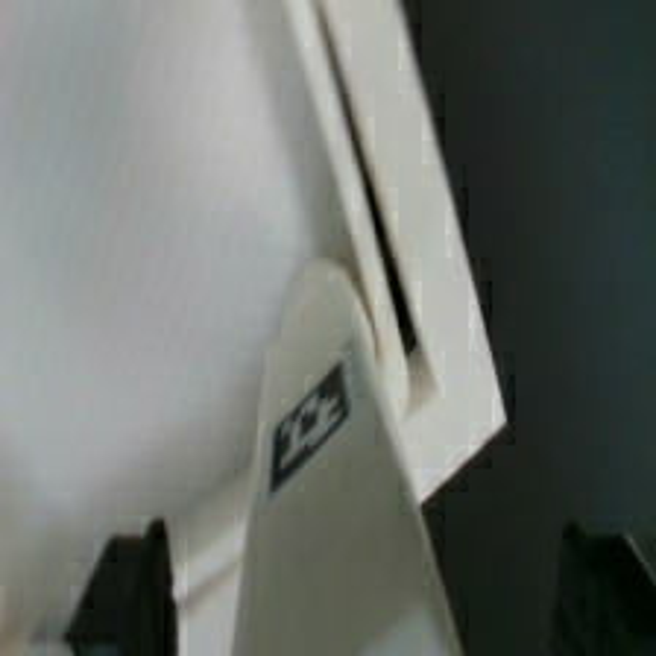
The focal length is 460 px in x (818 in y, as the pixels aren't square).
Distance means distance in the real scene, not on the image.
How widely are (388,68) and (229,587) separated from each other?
120 millimetres

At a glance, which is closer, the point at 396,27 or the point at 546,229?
the point at 396,27

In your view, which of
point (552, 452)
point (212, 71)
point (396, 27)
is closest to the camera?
point (396, 27)

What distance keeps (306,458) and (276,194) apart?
93 mm

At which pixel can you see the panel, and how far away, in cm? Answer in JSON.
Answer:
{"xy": [147, 235], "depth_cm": 17.6}

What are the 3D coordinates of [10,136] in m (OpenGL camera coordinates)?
(-0.115, 0.037, -0.165)

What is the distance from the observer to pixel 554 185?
0.192m

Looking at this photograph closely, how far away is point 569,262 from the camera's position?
0.198 meters

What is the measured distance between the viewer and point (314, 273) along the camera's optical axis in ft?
0.572

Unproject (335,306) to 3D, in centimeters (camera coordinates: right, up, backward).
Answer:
(0.1, 0.3, -14.4)

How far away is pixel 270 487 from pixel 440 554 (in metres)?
0.136

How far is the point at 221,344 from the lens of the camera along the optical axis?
18.5 cm

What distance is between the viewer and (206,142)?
0.566 ft

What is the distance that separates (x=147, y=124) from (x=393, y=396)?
106 mm

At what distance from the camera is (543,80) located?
184 millimetres

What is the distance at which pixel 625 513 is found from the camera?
221 mm

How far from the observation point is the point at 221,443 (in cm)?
19.1

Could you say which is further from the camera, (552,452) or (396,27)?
(552,452)
